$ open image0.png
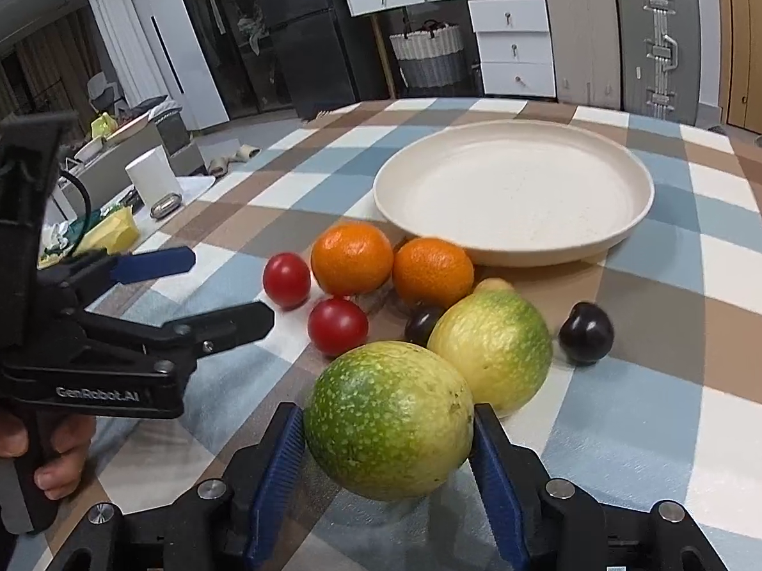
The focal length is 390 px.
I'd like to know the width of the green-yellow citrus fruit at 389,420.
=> 4.9 centimeters
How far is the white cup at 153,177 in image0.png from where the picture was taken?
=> 71.6 centimeters
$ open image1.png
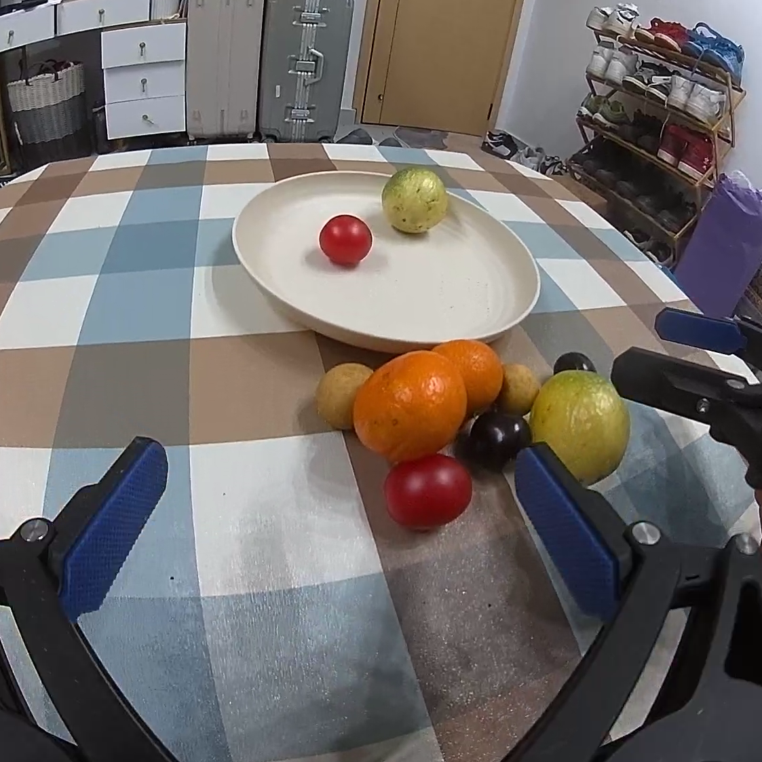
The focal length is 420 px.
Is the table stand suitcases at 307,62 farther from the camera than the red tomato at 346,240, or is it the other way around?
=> The table stand suitcases
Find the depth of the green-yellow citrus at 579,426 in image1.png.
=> 15.1 centimeters
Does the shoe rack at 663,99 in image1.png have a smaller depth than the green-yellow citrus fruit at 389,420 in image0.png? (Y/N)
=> N
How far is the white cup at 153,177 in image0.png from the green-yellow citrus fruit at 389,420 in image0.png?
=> 86.7 centimeters
